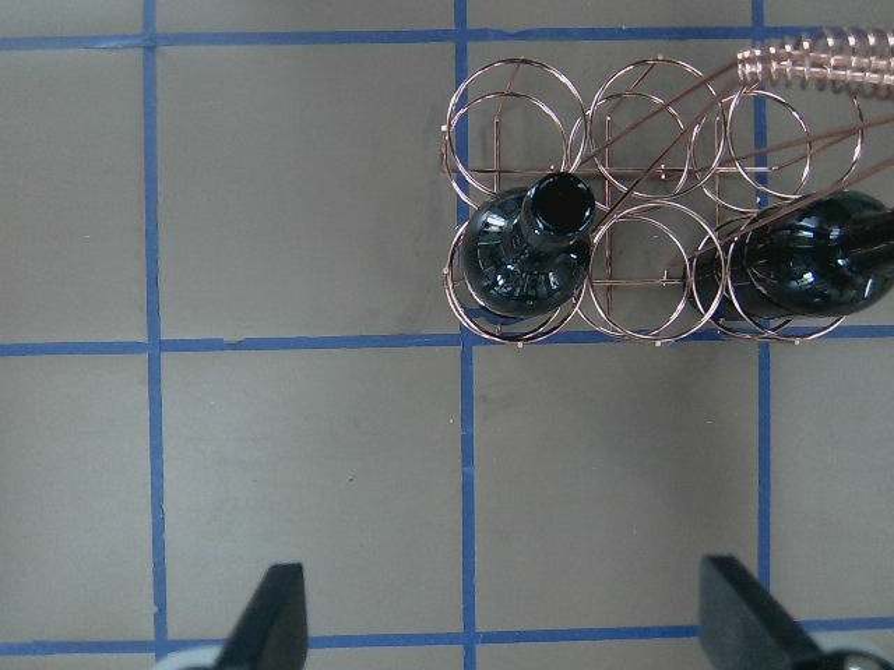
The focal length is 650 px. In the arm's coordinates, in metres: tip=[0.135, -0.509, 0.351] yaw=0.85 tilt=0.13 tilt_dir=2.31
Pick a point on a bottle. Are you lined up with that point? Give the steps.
Bottle: pixel (520, 275)
Spot straight below the gripper: (461, 422)
Error right in the image ≈ 0.029 m
Error up in the image ≈ 0.095 m
Image right, in the arm's axes = (cos(yaw), sin(yaw)) = (cos(0.85), sin(0.85)) = (0.660, 0.751)
Image up, in the arm's axes = (-sin(yaw), cos(yaw)) = (-0.751, 0.660)
Move = error right · image right + error up · image up = 0.029 · (0.660, 0.751) + 0.095 · (-0.751, 0.660) = (-0.052, 0.084) m
Goal = tip + move = (0.135, -0.509) + (-0.052, 0.084) = (0.083, -0.425) m
Length of the move = √((-0.052)² + 0.084²) = 0.099 m
Lined up (within 0.02 m)? 0.099 ≥ 0.02, so no
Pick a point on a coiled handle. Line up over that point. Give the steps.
Coiled handle: pixel (843, 59)
Spot straight below the gripper: (461, 422)
Error right in the image ≈ 0.107 m
Error up in the image ≈ 0.139 m
Image right, in the arm's axes = (cos(yaw), sin(yaw)) = (cos(0.85), sin(0.85)) = (0.660, 0.751)
Image up, in the arm's axes = (-sin(yaw), cos(yaw)) = (-0.751, 0.660)
Move = error right · image right + error up · image up = 0.107 · (0.660, 0.751) + 0.139 · (-0.751, 0.660) = (-0.034, 0.172) m
Goal = tip + move = (0.135, -0.509) + (-0.034, 0.172) = (0.101, -0.337) m
Length of the move = √((-0.034)² + 0.172²) = 0.175 m
Lined up before the move (within 0.02 m)? 0.175 ≥ 0.02, so no
